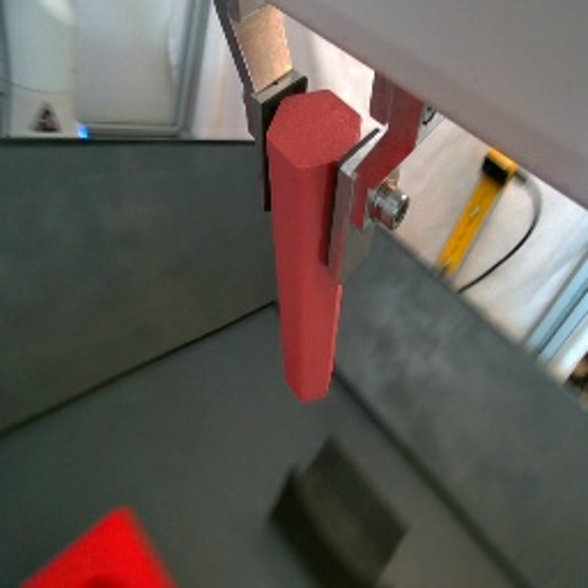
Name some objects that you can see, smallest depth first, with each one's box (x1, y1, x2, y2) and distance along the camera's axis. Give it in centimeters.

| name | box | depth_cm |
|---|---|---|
| red block | [21, 508, 175, 588] | 28.0 |
| yellow tool | [436, 149, 519, 278] | 53.8 |

